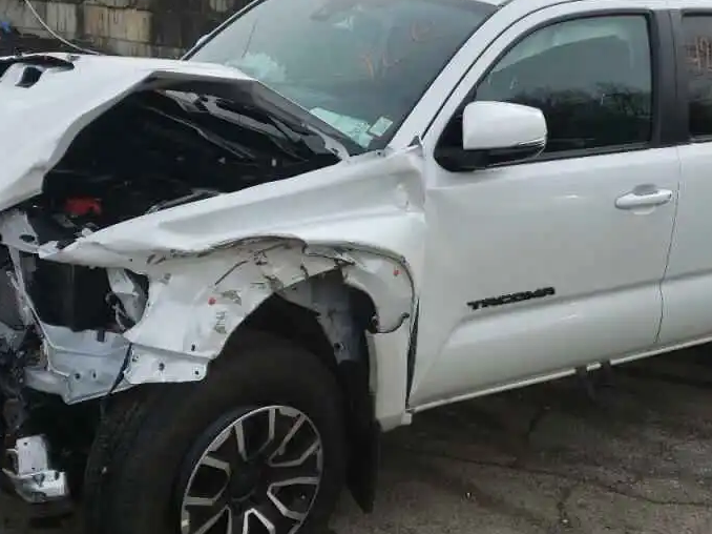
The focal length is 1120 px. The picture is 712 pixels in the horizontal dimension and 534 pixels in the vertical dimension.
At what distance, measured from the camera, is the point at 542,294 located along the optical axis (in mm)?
3904

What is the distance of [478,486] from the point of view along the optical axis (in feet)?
14.3

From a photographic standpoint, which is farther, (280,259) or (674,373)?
(674,373)

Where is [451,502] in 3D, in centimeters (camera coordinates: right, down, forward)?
(36, 90, 421)

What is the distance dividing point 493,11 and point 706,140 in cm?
106

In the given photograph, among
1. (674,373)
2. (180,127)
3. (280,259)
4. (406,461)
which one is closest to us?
(280,259)

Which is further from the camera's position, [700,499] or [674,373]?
[674,373]

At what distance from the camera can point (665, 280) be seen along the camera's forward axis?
168 inches

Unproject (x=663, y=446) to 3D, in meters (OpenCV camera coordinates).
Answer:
(1.34, 0.78, 4.78)

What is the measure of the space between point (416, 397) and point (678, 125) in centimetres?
149

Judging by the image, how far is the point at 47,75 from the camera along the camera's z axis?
3.65m

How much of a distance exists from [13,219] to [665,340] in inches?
99.8

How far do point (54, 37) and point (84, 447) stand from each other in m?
19.2

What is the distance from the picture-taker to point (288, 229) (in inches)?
127

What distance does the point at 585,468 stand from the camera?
454cm

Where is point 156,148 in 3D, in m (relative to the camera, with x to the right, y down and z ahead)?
(-0.67, -0.40, 3.83)

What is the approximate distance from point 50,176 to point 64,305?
0.48 m

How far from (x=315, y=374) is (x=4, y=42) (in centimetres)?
2003

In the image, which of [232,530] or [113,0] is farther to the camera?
[113,0]

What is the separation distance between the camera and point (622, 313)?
164 inches

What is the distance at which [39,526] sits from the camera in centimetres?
388

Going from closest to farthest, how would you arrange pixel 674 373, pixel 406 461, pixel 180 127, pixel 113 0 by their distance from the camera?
pixel 180 127
pixel 406 461
pixel 674 373
pixel 113 0

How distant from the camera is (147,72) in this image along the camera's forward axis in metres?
3.39
